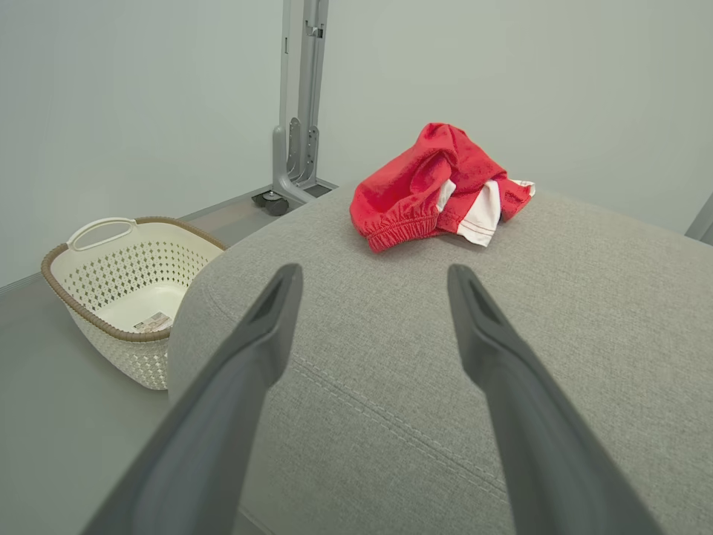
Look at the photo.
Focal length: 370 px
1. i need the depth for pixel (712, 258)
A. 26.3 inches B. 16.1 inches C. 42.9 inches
B
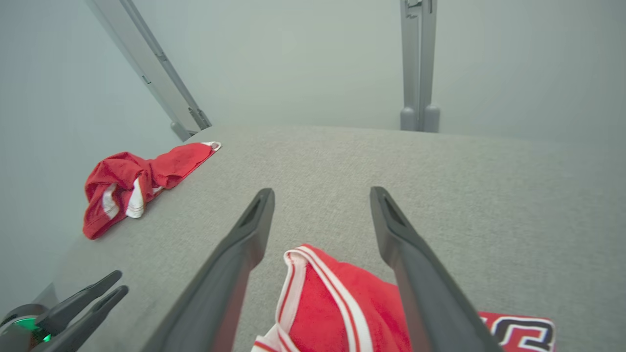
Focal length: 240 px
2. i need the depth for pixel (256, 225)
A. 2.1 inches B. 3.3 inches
B
